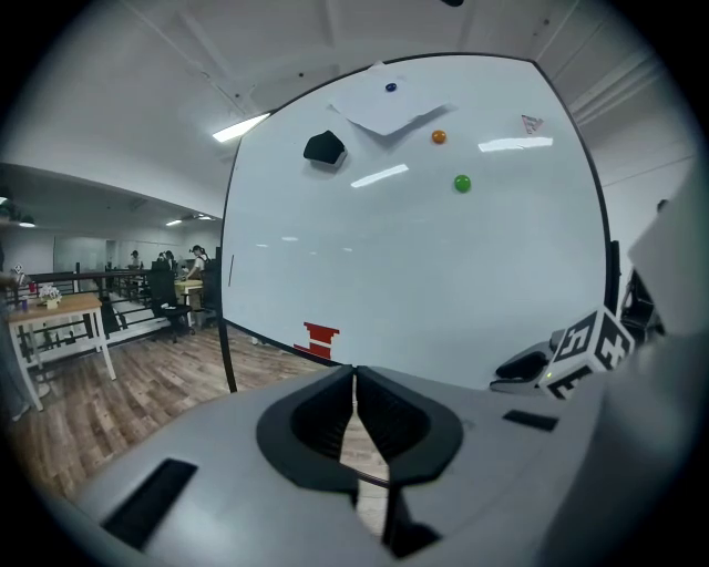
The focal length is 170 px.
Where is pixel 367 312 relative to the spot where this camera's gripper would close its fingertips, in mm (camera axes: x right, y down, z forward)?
(19, 10, 238)

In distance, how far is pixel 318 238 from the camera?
395 millimetres

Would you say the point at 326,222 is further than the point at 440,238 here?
Yes

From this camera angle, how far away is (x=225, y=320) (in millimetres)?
633

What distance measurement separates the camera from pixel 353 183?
0.349 meters

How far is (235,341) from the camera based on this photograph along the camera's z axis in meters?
2.167

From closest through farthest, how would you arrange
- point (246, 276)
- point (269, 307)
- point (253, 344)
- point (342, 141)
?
point (342, 141) < point (269, 307) < point (246, 276) < point (253, 344)

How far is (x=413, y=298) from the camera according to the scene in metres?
0.307

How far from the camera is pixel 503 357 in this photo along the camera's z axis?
23.5 centimetres

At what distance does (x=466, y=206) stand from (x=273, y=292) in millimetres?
527

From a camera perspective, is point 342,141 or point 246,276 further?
point 246,276

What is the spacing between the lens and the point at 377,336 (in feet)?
1.120

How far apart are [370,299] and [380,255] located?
0.093m

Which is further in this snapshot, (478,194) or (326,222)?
(326,222)

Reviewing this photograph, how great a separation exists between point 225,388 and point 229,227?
5.225 ft

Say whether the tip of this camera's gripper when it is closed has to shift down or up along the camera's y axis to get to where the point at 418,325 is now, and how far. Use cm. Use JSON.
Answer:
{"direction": "down", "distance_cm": 2.8}

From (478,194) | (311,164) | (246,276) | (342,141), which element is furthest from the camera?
(246,276)

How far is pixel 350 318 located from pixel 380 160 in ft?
1.182

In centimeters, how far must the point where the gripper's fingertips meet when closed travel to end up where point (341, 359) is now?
30.3

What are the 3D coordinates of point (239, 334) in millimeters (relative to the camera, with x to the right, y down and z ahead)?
(-1869, 855, 2359)

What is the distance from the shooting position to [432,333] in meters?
0.294

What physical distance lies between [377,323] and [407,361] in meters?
0.100

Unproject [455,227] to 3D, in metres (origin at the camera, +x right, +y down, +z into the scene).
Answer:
(0.184, -0.100, 0.269)

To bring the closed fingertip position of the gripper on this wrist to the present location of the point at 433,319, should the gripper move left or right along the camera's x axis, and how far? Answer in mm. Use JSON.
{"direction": "right", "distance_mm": 140}

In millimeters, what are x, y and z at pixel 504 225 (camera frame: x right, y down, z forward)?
(267, -102, 230)

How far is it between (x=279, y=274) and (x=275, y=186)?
0.933 feet

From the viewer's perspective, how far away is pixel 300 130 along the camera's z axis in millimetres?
416
